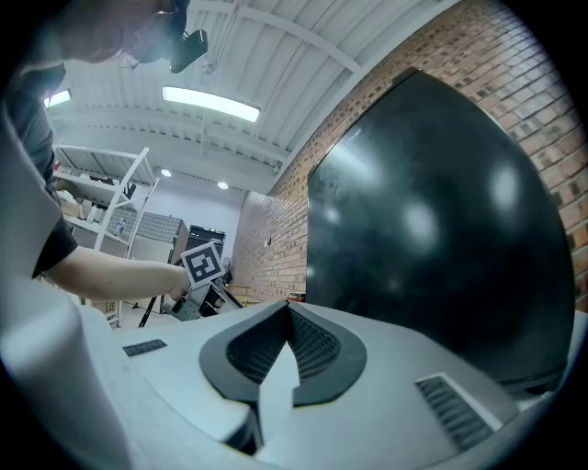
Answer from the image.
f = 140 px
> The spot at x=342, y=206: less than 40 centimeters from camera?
Yes
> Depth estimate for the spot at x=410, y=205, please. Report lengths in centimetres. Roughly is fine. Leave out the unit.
14
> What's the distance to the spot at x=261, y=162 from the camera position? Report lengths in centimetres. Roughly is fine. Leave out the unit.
236
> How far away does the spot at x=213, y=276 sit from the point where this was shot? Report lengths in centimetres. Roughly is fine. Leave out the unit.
22
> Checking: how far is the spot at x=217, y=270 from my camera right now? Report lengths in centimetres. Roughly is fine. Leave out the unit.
23
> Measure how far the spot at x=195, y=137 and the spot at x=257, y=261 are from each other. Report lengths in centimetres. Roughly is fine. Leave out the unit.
235
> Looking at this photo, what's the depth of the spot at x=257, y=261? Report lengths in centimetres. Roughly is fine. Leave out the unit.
215
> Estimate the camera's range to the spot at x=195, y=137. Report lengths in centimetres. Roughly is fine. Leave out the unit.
177
